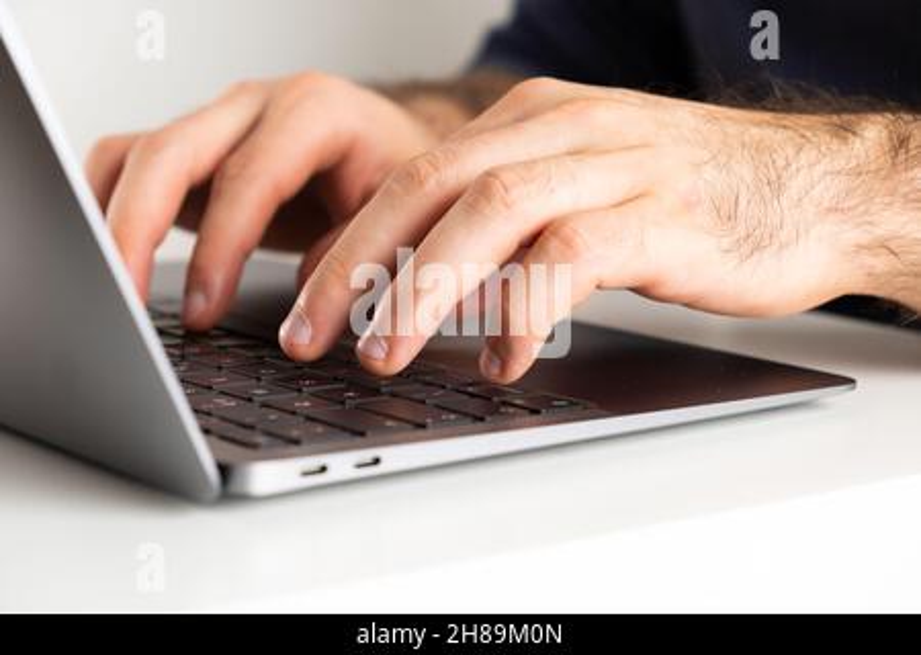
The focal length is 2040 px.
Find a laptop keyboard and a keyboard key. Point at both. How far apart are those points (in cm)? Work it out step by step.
Laptop keyboard: at (332, 396), depth ≈ 61.6 cm
Keyboard key: at (357, 420), depth ≈ 58.2 cm
Difference in the image plane ≈ 1.1 cm
Depth difference = 61.6 - 58.2 = 3.4 cm
Straight-line distance = sqrt(difference in the image plane^2 + depth difference^2) = sqrt(1.1^2 + 3.4^2) = 3.6 cm
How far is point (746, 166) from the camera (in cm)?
73.3
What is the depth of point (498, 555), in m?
0.530
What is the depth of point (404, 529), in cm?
55.0
